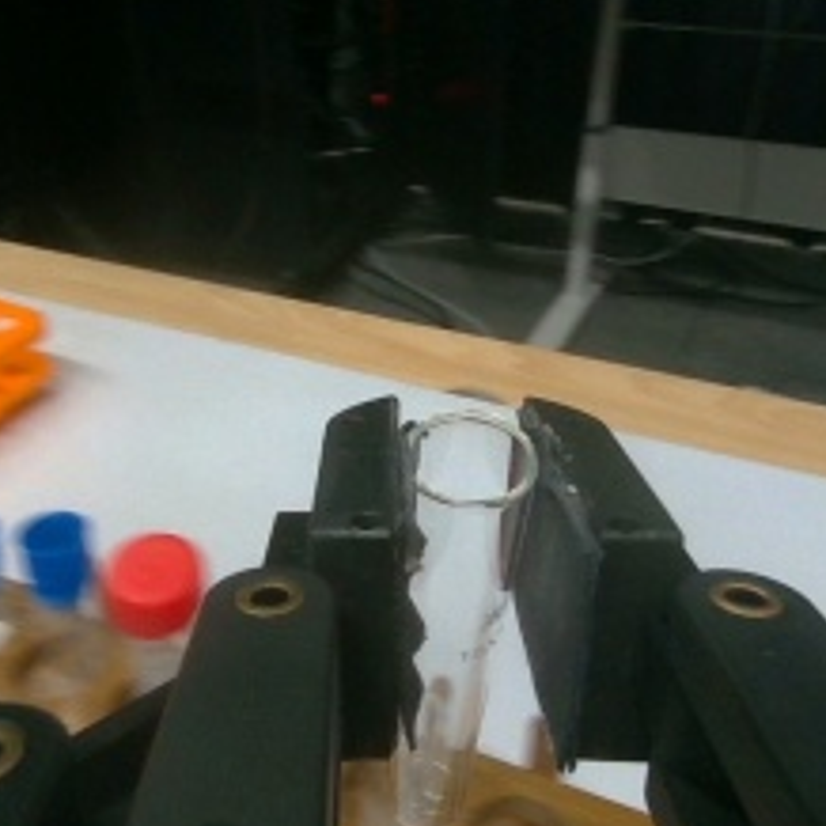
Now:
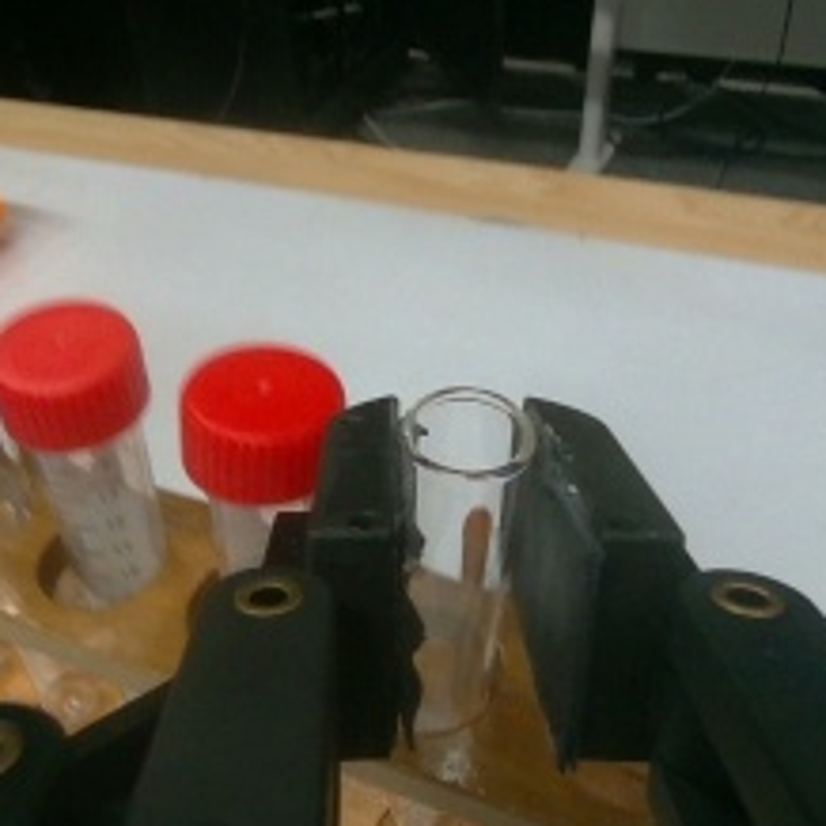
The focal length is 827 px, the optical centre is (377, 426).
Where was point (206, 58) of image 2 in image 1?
[223, 191]
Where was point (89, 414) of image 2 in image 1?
[172, 616]
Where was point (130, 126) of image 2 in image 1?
[160, 284]
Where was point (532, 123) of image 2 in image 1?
[523, 258]
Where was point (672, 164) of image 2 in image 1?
[653, 304]
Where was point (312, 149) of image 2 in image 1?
[319, 315]
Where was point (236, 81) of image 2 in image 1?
[250, 212]
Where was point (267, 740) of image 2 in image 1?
on the gripper
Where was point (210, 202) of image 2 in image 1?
[229, 366]
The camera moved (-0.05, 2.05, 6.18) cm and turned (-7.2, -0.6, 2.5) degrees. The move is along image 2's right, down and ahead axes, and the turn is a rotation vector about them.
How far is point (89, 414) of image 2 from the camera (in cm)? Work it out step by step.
Same point in image 1: (172, 616)
Lens distortion: small
Without the rotation = (172, 616) rotated by (7.2, 0.6, -2.5) degrees = (191, 517)
Shift in y = 517 - 414 = 103 px
Pixels from centre = 517 - 426 = 91 px
Depth = (focal length * move down - pixels from centre * move ahead) / shift = (827 * 2.05 - 91 * 6.18) / 103 = (1695.35 - 562.38) / 103 = 1132.97 / 103 = 11.0 cm
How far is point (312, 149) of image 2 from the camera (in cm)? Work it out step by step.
Same point in image 1: (319, 315)
Lens distortion: small
Without the rotation = (319, 315) rotated by (7.2, 0.6, -2.5) degrees = (319, 210)
Shift in y = 210 - 149 = 61 px
Pixels from centre = 210 - 426 = -216 px
Depth = (focal length * move down - pixels from centre * move ahead) / shift = (827 * 2.05 - (-216) * 6.18) / 61 = (1695.35 - (-1334.88)) / 61 = 3030.23 / 61 = 49.7 cm
